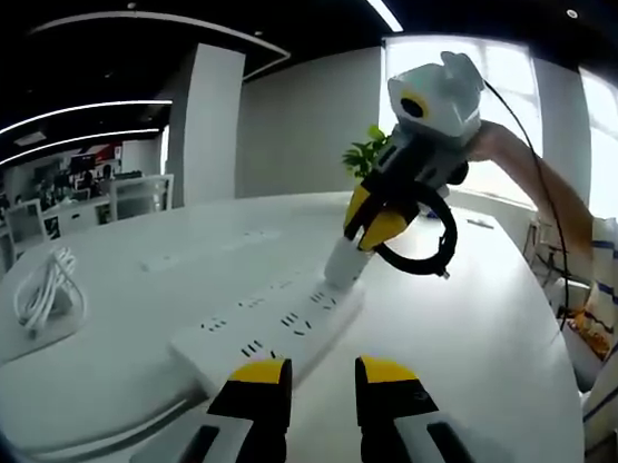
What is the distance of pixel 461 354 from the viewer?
170 millimetres

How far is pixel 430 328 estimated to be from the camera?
21.5cm

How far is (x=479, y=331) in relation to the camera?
7.87 inches

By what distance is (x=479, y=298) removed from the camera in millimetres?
267

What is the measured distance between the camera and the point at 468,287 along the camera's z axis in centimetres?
30.0

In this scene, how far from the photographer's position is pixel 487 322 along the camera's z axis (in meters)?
0.214

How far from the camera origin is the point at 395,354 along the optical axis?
0.184 m

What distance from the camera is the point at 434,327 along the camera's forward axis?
21.5cm
